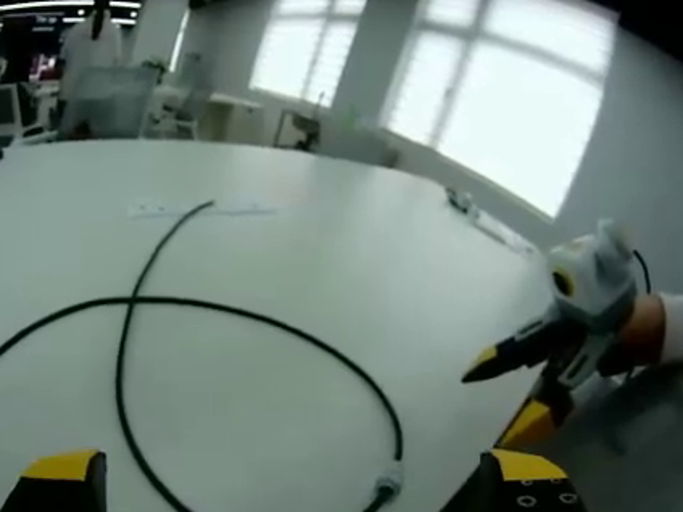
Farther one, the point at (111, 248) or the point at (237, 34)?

The point at (237, 34).

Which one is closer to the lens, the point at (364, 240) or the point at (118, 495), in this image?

The point at (118, 495).

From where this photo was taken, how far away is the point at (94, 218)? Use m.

0.441 m.

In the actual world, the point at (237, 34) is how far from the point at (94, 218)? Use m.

4.963 m.

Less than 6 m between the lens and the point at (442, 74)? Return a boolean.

True

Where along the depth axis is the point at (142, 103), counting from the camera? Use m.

1.172 m.

